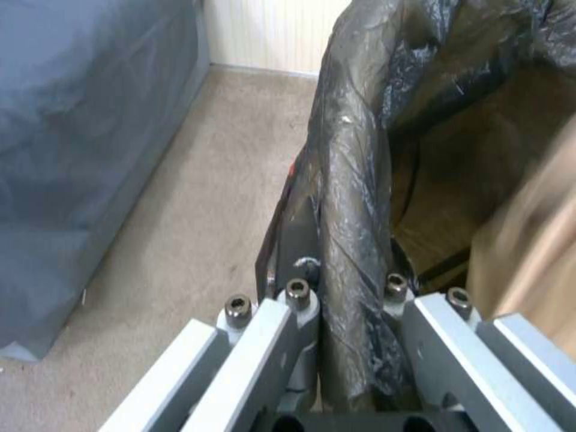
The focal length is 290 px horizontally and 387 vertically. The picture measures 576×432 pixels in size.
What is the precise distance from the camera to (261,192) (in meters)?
0.692

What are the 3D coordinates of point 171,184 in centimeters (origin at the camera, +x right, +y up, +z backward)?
(-27.7, 6.5, -70.9)

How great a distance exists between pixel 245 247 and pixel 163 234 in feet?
0.595

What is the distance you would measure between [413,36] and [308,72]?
0.880m

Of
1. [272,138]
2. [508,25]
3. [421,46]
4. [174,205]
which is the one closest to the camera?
[421,46]

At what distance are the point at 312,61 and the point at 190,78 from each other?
0.373m

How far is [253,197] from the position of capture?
683 mm

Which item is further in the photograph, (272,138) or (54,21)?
(272,138)

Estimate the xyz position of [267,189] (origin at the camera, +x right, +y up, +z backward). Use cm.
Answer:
(-4.8, 5.4, -69.3)

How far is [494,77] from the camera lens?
0.171 metres

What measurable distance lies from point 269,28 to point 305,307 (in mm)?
913

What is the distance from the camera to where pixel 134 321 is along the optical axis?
20.99 inches

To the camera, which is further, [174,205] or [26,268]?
[174,205]

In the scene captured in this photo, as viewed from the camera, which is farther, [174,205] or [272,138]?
[272,138]

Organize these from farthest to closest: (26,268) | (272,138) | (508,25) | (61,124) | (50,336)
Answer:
(272,138)
(50,336)
(61,124)
(26,268)
(508,25)

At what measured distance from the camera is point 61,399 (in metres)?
0.462

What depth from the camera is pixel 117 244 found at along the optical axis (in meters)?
0.622

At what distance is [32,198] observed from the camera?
1.229 ft

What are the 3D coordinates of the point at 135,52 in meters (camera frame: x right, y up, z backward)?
(-0.279, 0.233, -0.541)

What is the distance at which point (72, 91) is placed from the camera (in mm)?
418

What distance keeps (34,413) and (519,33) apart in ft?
2.158

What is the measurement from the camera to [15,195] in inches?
14.00

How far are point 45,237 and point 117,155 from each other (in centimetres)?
17.2
